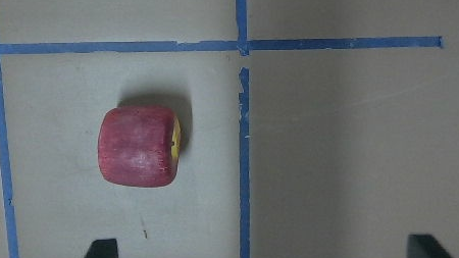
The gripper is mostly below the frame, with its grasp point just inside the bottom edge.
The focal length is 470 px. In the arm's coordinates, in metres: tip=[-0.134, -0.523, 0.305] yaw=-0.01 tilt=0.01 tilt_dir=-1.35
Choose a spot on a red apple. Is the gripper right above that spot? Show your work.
Red apple: at (140, 136)
Spot straight below the gripper: (236, 95)
Offset right in the image ≈ -0.086 m
Offset up in the image ≈ -0.024 m
Image right, in the arm's axes = (cos(yaw), sin(yaw)) = (cos(-0.01), sin(-0.01)) = (1.000, -0.010)
Image up, in the arm's axes = (-sin(yaw), cos(yaw)) = (0.010, 1.000)
Move = offset right * image right + offset up * image up = -0.086 * (1.000, -0.010) + (-0.024) * (0.010, 1.000) = (-0.086, -0.023) m
New position = tip + move = (-0.134, -0.523) + (-0.086, -0.023) = (-0.220, -0.546) m
Distance to move = sqrt((-0.086)^2 + (-0.023)^2) = 0.089 m
Lined up (within 0.02 m)? 0.089 >= 0.02, so no
